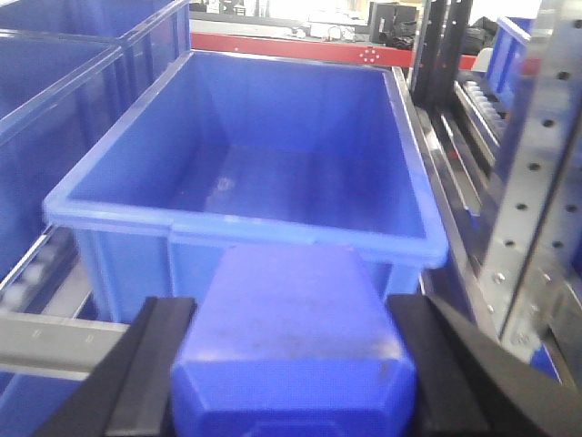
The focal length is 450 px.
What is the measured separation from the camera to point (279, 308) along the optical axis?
89 millimetres

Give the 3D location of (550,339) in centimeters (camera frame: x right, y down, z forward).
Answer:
(29.9, 15.6, 52.5)

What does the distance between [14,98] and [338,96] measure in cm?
55.5

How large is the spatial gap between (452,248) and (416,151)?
0.170 metres

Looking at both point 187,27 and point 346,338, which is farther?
point 187,27

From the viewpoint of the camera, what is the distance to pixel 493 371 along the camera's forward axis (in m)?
0.077

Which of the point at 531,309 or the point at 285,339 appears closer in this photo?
the point at 285,339

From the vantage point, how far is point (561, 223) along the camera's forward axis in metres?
0.474

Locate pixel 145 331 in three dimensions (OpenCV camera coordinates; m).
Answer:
(-0.030, 0.027, 0.095)

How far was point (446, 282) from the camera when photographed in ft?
1.945

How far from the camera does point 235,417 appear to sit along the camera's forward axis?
0.067 meters

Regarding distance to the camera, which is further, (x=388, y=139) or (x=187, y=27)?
(x=187, y=27)

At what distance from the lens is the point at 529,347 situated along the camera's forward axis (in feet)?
1.745

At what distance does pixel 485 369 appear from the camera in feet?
0.256

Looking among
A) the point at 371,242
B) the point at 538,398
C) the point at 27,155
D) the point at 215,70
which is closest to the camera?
the point at 538,398

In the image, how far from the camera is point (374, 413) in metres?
0.068

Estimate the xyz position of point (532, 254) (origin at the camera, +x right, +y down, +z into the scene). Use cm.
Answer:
(26.7, 5.6, 50.3)

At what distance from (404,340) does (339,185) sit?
65.6 cm

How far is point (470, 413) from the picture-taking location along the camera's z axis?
0.074 meters

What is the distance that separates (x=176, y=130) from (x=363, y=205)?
31.8cm

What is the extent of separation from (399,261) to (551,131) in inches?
8.54

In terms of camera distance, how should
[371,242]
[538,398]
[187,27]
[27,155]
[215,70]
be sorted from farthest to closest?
[187,27] → [215,70] → [27,155] → [371,242] → [538,398]

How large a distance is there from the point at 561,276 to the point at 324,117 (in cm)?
43.9
